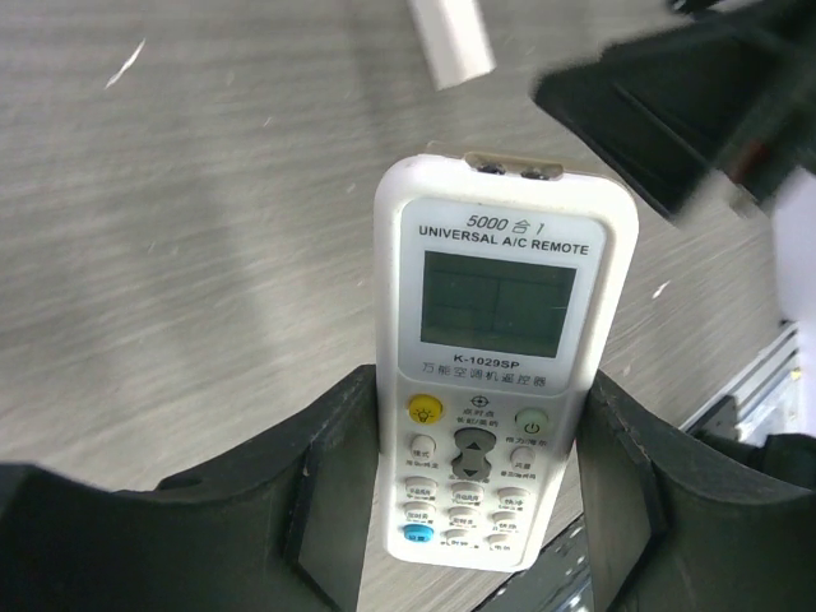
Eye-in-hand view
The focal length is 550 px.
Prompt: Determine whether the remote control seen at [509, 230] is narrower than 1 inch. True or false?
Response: False

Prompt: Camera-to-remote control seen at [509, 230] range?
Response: Looks like 3.9 inches.

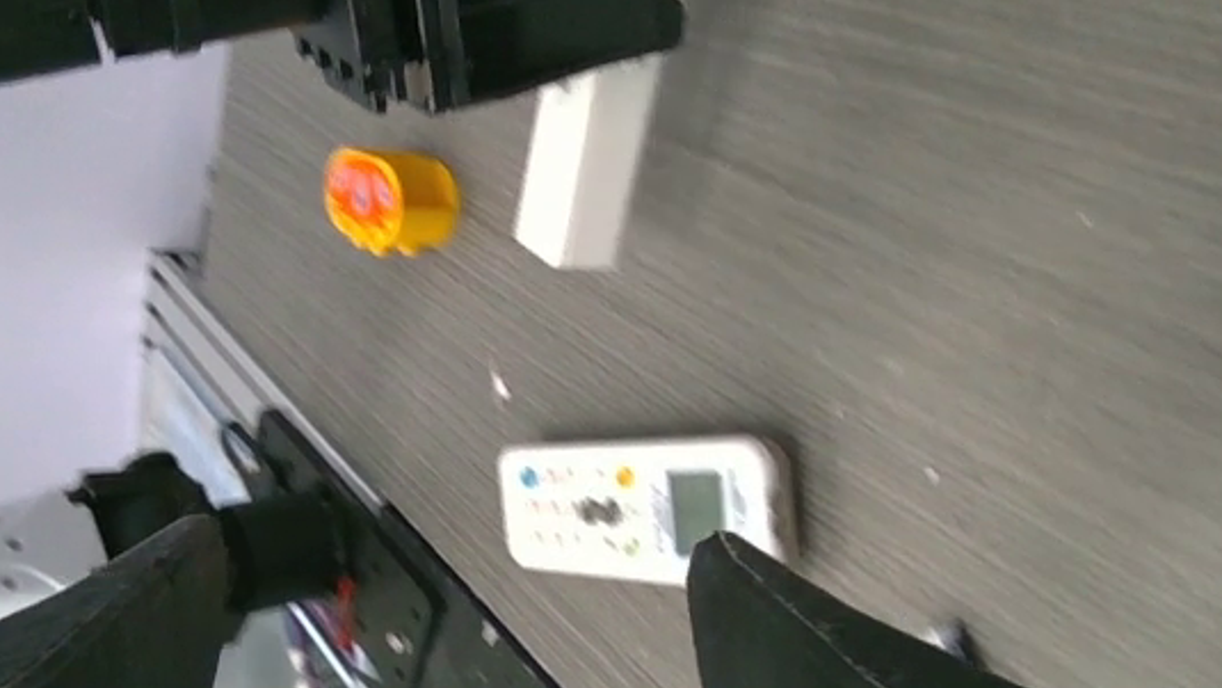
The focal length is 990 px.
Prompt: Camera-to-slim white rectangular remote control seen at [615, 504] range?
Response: Looks like 13.9 inches.

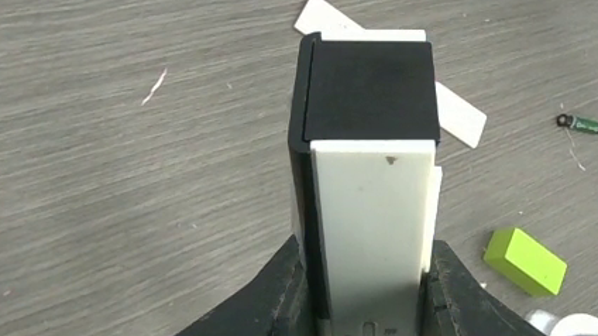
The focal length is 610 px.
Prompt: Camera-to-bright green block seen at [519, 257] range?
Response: Looks like 15.9 inches.

